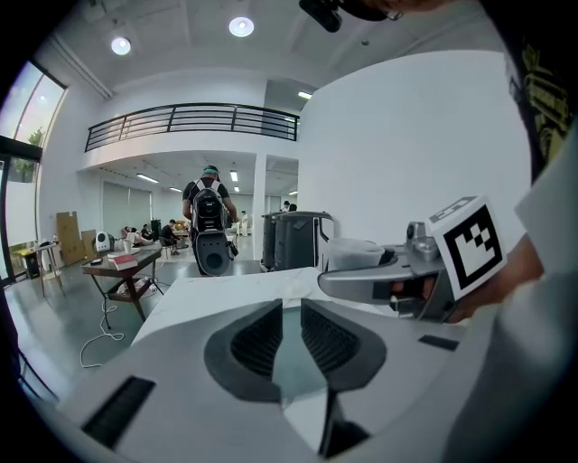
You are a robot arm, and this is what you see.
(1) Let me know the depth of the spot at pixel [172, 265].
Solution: Around 2.67 m.
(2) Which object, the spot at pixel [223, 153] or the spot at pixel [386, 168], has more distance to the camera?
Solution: The spot at pixel [223, 153].
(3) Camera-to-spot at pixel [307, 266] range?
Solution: Around 1.52 m.
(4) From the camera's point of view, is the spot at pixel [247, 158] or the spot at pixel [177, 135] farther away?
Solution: The spot at pixel [247, 158].
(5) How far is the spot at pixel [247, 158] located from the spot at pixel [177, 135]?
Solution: Around 1.75 m.
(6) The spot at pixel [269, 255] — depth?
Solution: Around 2.21 m.
